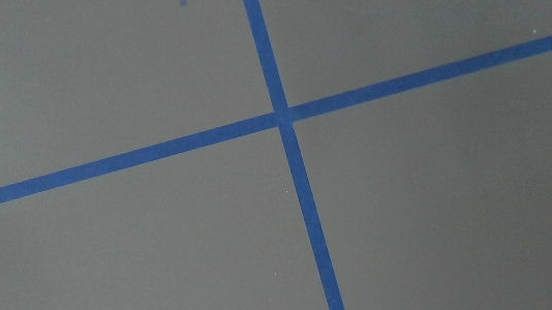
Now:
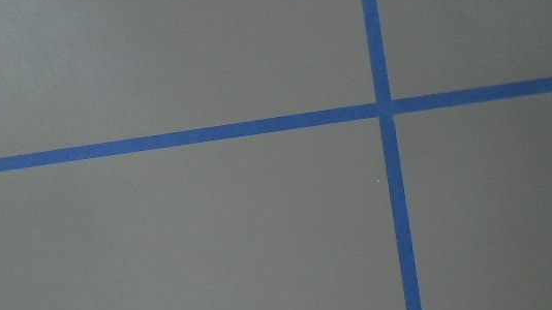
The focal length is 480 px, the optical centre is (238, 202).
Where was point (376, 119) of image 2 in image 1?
[276, 129]
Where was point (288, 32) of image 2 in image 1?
[174, 48]
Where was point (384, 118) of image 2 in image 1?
[283, 127]
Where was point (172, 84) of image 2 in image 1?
[56, 116]
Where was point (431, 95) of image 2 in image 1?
[327, 98]
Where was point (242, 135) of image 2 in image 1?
[141, 163]
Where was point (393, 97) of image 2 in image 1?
[290, 104]
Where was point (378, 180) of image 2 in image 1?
[287, 191]
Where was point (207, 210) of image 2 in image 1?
[114, 246]
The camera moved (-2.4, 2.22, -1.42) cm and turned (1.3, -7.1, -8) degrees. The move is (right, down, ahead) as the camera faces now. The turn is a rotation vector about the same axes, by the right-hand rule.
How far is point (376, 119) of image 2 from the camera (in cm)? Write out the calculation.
In image 1: (276, 129)
Lens distortion: small
With the camera's turn undone = (276, 129) rotated by (-1.3, 7.1, 8) degrees = (346, 149)
Parallax in x = 346 - 376 = -30 px
Pixels from centre = 346 - 238 = 108 px
Depth = (focal length * move right - pixels from centre * move ahead) / parallax = (480 * (-2.4) - 108 * (-1.42)) / (-30) = (-1152 - (-153.36)) / (-30) = -998.64 / (-30) = 33.3 cm
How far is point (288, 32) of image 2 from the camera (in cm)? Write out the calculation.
In image 1: (174, 48)
Lens distortion: small
With the camera's turn undone = (174, 48) rotated by (-1.3, 7.1, 8) degrees = (255, 58)
Parallax in x = 255 - 288 = -33 px
Pixels from centre = 255 - 238 = 17 px
Depth = (focal length * move right - pixels from centre * move ahead) / parallax = (480 * (-2.4) - 17 * (-1.42)) / (-33) = (-1152 - (-24.14)) / (-33) = -1127.86 / (-33) = 34.2 cm
